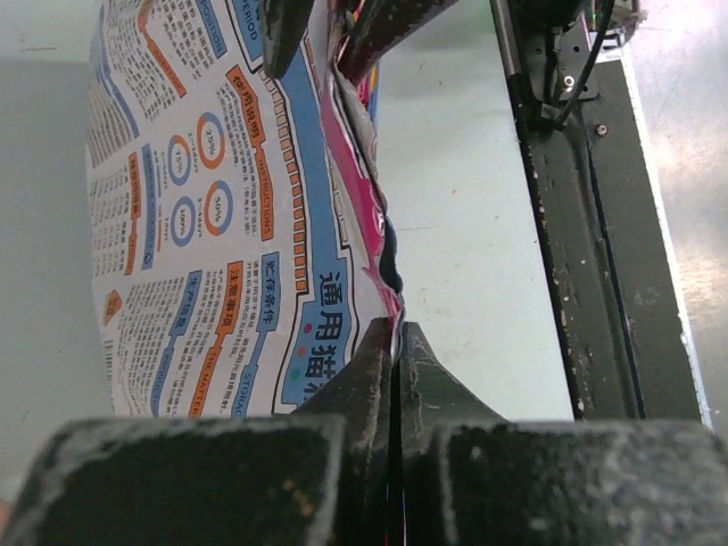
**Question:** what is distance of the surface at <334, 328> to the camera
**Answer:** around 166 millimetres

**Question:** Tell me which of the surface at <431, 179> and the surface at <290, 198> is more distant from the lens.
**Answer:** the surface at <431, 179>

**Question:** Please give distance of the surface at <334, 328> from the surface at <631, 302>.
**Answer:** around 369 millimetres

